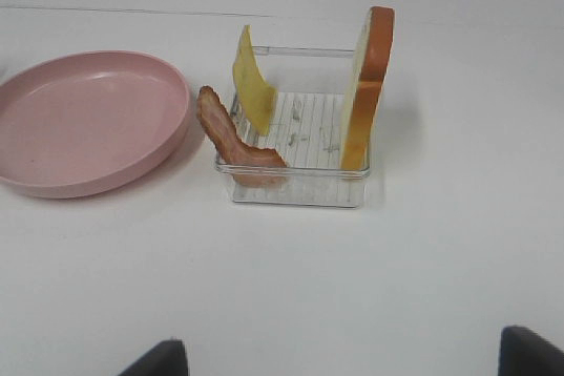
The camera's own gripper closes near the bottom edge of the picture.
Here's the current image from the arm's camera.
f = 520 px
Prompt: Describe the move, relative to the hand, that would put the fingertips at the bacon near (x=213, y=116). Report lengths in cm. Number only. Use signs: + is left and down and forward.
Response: (+9, -1, +34)

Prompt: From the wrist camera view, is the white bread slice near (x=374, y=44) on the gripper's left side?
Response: nope

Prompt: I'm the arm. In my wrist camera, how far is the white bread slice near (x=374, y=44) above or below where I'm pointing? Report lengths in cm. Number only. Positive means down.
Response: -6

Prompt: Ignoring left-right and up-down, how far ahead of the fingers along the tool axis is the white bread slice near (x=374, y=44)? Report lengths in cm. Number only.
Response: 33

